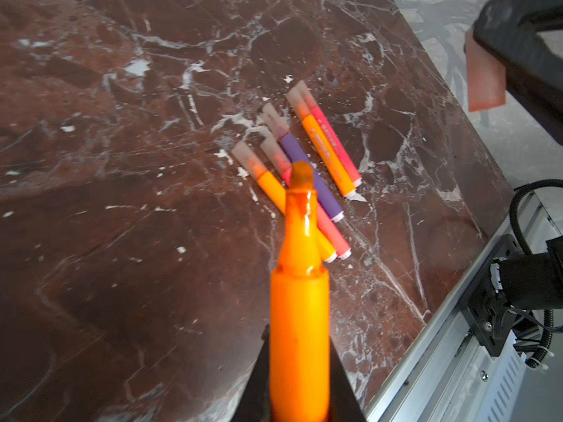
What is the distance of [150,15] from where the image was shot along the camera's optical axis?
9.90 inches

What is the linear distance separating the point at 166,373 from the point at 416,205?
0.32 m

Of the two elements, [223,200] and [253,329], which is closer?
[253,329]

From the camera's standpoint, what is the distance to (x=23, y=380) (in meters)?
0.14

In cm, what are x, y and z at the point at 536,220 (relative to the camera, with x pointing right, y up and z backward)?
(51.2, -1.7, -45.5)

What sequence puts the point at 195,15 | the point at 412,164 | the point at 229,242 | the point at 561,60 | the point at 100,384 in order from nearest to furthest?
1. the point at 561,60
2. the point at 100,384
3. the point at 229,242
4. the point at 195,15
5. the point at 412,164

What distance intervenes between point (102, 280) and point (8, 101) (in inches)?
5.22

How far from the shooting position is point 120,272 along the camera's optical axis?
173 mm

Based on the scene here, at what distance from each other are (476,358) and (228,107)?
377 mm

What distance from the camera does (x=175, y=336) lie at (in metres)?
0.17

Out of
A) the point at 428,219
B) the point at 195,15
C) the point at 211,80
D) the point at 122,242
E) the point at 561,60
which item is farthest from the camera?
the point at 428,219

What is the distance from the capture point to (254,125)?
0.845 feet

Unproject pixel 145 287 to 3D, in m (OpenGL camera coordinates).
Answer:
(-0.091, -0.048, -0.175)

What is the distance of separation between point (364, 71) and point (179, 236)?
0.36 metres

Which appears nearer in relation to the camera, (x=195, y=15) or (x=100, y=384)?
(x=100, y=384)

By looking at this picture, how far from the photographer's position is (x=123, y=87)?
0.710ft

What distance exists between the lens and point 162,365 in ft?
0.54

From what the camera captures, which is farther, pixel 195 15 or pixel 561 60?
pixel 195 15

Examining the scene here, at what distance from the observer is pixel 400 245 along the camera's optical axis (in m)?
0.28

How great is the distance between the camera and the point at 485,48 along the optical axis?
105 millimetres

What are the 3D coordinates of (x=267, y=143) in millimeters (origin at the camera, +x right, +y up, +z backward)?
(-13, 62, -243)

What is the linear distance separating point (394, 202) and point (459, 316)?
0.490 ft

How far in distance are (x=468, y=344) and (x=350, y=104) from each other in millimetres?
315
